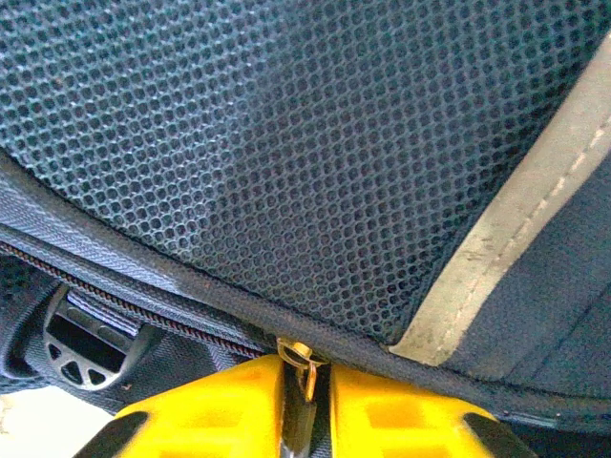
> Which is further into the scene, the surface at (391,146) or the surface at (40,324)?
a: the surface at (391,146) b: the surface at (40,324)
b: the surface at (40,324)
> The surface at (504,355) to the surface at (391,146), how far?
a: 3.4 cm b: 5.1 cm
b: 5.1 cm
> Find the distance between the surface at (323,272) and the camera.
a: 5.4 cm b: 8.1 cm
b: 8.1 cm
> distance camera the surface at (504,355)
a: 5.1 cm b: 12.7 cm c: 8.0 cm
c: 8.0 cm
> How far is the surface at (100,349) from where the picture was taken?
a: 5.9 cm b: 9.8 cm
b: 9.8 cm
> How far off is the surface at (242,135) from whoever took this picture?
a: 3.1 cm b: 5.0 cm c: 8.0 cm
c: 8.0 cm
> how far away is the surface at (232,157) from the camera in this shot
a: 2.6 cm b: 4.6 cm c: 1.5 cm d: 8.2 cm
d: 8.2 cm
